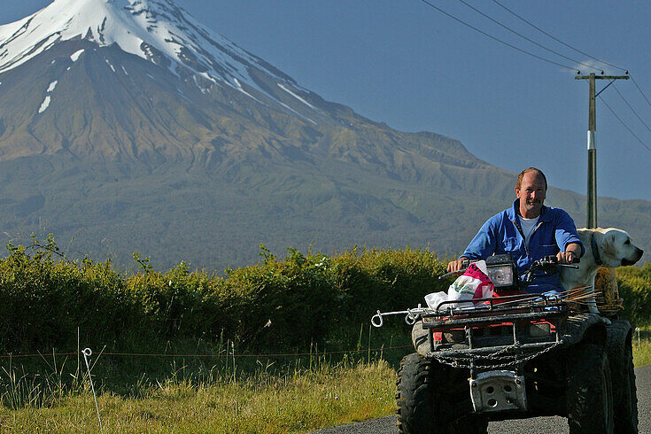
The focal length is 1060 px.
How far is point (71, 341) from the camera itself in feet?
57.6

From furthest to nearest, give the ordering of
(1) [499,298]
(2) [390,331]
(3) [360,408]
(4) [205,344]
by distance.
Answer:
1. (2) [390,331]
2. (4) [205,344]
3. (3) [360,408]
4. (1) [499,298]

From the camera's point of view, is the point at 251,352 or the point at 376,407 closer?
the point at 376,407

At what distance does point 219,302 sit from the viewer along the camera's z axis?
2053 cm

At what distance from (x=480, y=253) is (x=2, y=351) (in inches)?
385

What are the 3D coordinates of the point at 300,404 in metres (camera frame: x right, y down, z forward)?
(-0.30, 2.29, 13.02)

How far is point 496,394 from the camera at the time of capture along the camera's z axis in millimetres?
7959

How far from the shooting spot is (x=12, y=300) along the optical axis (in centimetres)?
1666

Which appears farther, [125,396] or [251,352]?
[251,352]

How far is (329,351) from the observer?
22.2m

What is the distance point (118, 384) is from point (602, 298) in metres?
8.45

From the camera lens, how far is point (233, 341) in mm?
20616

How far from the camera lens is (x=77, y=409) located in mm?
13335

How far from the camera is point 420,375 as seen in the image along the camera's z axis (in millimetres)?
8338

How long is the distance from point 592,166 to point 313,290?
1707 cm

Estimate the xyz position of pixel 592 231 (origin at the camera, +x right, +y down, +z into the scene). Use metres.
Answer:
(2.58, 0.14, 10.10)

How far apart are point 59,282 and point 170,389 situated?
3.53m

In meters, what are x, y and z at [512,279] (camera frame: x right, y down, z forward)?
(1.48, 0.50, 8.33)

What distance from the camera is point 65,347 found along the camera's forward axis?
1737 cm

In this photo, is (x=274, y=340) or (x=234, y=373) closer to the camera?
(x=234, y=373)

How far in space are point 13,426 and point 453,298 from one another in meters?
5.49

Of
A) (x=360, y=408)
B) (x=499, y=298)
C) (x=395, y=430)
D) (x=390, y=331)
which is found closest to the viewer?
(x=499, y=298)

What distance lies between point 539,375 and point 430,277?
62.6 feet
